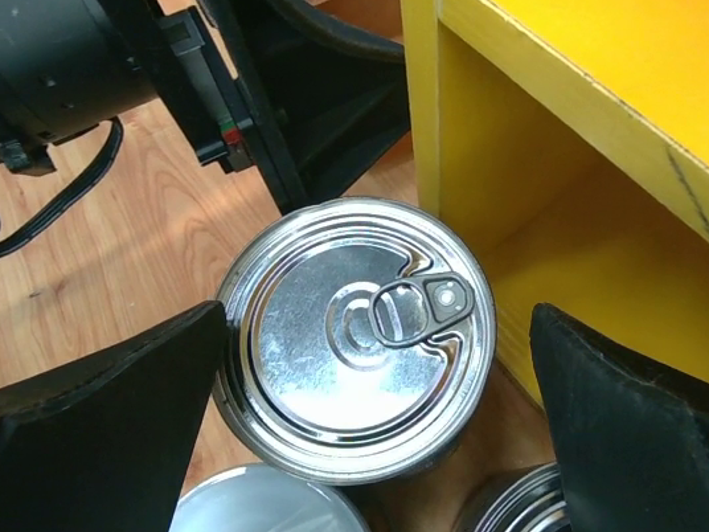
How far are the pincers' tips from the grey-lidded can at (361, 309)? About 0.8 cm.
